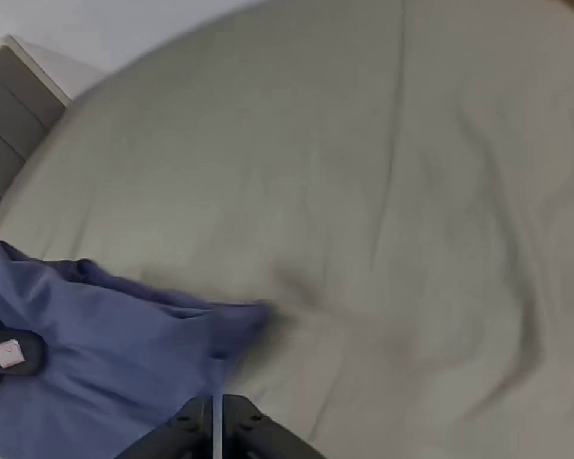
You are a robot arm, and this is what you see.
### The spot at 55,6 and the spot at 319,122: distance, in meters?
1.063 m

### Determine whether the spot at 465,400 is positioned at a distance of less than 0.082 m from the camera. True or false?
false

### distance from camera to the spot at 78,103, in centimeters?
96.3 cm

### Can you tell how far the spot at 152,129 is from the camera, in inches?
20.2 in

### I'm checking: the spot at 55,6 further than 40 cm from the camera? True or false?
true

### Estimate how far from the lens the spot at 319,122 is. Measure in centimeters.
35.9 cm

